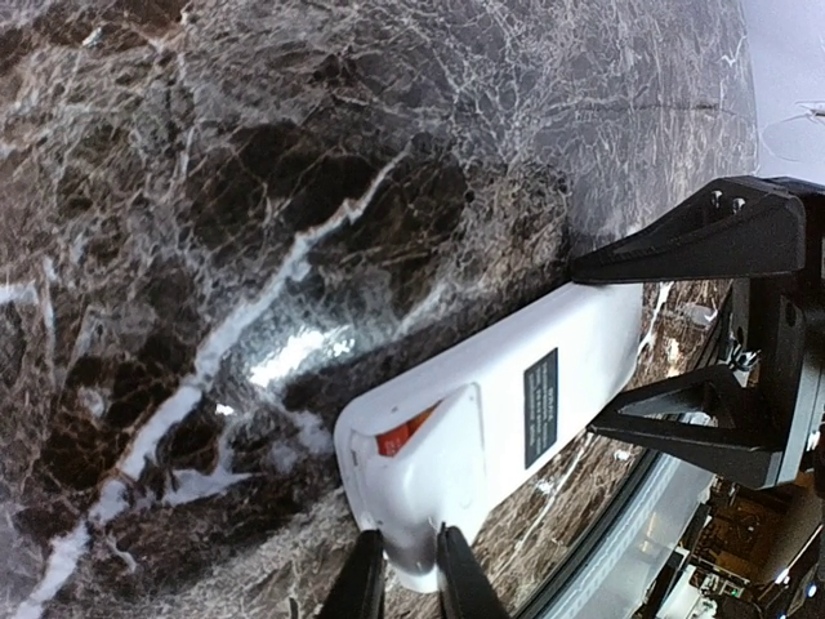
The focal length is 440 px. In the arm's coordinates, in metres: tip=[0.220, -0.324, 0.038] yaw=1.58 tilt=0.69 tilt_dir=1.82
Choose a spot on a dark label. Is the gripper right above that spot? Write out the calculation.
Dark label: at (539, 377)
Where the gripper would land: (412, 545)
Error right in the image ≈ 0.051 m
Error up in the image ≈ 0.027 m
Image right, in the arm's axes = (cos(yaw), sin(yaw)) = (cos(1.58), sin(1.58)) = (-0.009, 1.000)
Image up, in the arm's axes = (-sin(yaw), cos(yaw)) = (-1.000, -0.009)
Move = error right × image right + error up × image up = 0.051 × (-0.009, 1.000) + 0.027 × (-1.000, -0.009) = (-0.027, 0.051) m
Goal = tip + move = (0.220, -0.324) + (-0.027, 0.051) = (0.193, -0.273) m
Distance to move = √((-0.027)² + 0.051²) = 0.058 m
Lined up (within 0.02 m)? 0.058 ≥ 0.02, so no
